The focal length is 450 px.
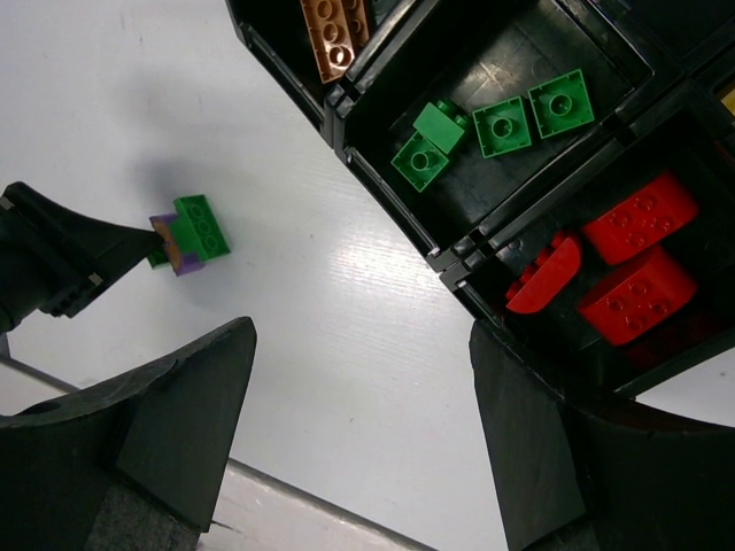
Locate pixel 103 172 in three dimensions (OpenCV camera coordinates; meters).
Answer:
(-0.294, -0.109, 0.482)

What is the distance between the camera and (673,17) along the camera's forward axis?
0.672 feet

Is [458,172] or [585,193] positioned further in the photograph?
[458,172]

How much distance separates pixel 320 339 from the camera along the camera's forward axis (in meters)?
0.422

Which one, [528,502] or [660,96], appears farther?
[660,96]

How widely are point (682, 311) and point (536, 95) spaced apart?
159mm

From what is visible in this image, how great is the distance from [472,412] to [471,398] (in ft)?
0.042

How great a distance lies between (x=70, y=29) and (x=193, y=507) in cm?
53.2

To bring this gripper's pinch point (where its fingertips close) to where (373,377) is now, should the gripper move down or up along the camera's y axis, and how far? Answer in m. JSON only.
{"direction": "down", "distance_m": 0.075}

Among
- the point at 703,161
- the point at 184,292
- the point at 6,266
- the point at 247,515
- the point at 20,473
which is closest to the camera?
the point at 20,473

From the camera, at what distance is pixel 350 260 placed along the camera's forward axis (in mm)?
388

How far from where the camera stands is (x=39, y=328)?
609 mm

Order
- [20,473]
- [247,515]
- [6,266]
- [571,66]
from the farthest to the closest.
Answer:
[247,515]
[6,266]
[571,66]
[20,473]

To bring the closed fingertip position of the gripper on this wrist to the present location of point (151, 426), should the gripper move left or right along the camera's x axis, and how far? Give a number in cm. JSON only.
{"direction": "left", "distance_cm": 3.7}

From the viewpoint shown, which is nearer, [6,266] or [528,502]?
[528,502]

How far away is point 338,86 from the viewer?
0.893ft

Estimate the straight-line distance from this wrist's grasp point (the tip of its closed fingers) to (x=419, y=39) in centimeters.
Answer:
18.7

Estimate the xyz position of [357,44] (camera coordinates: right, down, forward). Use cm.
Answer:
(-1.3, -16.4, 32.1)

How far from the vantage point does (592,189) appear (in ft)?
0.971

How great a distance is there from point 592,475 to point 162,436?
0.252 feet

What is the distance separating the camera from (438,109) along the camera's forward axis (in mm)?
293

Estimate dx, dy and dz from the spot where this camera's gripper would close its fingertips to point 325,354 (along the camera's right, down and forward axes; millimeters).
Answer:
(-42, 57, 275)

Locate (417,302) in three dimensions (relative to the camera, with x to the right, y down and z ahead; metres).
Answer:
(0.034, 0.024, 0.373)

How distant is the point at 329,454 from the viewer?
45.5cm

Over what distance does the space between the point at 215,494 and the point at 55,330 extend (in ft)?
2.022

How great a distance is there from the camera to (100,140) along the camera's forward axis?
1.549ft

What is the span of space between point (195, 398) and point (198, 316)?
0.404 meters
